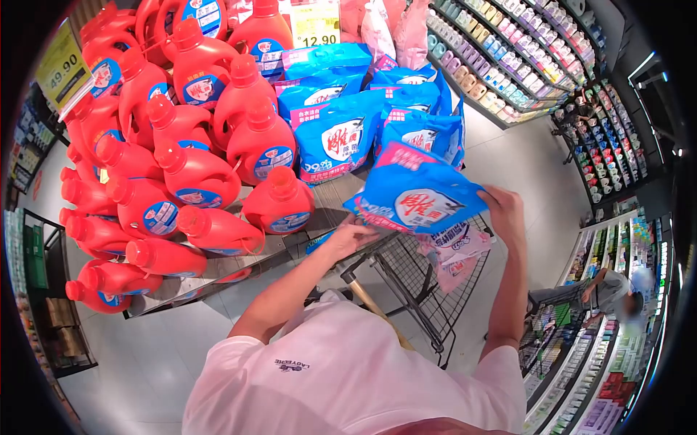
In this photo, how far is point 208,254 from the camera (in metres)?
0.58

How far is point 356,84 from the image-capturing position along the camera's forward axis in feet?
1.99

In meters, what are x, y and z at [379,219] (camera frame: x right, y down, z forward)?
(0.072, 0.014, 0.547)

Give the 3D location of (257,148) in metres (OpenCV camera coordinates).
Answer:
(-0.205, -0.145, 0.451)

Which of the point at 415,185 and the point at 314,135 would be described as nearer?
the point at 415,185

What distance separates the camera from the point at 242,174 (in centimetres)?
57.6

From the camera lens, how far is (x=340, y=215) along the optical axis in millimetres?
742

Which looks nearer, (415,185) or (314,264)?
(415,185)

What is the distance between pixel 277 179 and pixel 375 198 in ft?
0.67

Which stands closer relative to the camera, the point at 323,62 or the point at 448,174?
the point at 448,174

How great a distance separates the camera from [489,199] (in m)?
0.36

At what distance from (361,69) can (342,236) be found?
0.49 m

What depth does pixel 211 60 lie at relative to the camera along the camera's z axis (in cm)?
33.0

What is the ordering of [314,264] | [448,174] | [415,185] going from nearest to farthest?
[448,174] → [415,185] → [314,264]

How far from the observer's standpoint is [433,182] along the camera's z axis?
39.0 centimetres

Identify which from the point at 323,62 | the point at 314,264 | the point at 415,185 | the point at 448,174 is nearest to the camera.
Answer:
the point at 448,174

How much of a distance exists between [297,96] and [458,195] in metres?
0.47

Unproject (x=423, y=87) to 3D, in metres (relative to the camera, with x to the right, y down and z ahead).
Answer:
(0.247, -0.427, 0.639)

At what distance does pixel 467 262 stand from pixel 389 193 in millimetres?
901

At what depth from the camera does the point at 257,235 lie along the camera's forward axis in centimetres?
55.5

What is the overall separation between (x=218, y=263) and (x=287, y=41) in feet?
2.17

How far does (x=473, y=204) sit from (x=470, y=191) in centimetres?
5.0

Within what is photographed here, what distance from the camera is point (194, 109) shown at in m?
0.39
